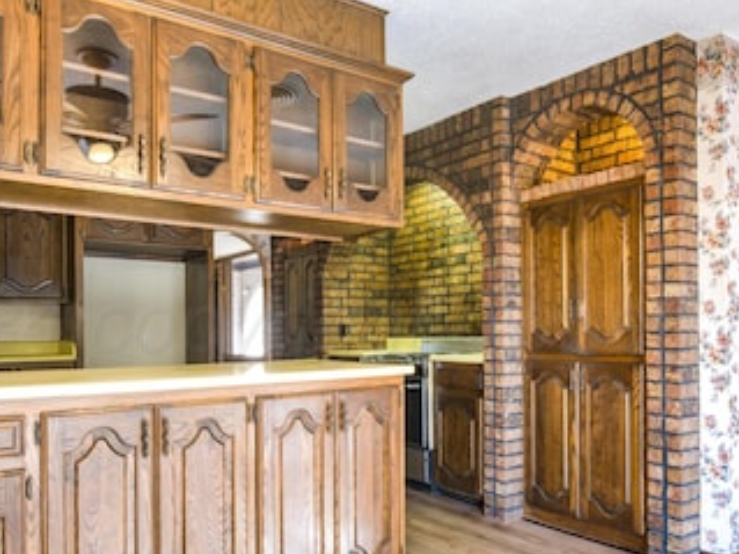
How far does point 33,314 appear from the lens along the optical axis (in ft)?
17.3

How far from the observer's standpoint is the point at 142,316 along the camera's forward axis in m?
6.69

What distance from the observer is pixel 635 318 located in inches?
121

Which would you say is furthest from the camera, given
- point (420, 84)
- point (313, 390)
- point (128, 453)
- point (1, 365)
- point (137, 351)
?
point (137, 351)

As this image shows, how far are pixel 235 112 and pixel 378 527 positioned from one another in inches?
65.9

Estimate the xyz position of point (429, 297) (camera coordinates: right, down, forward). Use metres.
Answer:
(0.51, 0.19, 5.48)

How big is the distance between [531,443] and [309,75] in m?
2.26

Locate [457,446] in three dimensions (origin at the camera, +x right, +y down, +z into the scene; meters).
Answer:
(0.56, 1.07, 4.07)

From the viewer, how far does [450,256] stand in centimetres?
528

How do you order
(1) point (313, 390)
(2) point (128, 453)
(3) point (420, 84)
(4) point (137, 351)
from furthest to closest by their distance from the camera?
(4) point (137, 351)
(3) point (420, 84)
(1) point (313, 390)
(2) point (128, 453)

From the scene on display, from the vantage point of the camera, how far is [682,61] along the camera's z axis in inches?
117

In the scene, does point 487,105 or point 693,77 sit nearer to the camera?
point 693,77

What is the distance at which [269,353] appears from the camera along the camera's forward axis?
616 cm

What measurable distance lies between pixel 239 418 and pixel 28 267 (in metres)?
3.49

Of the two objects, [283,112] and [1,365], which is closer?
[283,112]

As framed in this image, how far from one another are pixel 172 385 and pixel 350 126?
4.16 feet

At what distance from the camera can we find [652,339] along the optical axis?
2966 millimetres

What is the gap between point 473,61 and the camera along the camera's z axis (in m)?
3.33

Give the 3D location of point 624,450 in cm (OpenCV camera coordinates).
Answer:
(123, 84, 308)

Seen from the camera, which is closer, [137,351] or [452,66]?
[452,66]

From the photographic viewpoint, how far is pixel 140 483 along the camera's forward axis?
209cm

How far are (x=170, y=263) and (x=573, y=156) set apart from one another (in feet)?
14.0

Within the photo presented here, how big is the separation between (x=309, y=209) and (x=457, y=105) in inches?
69.2
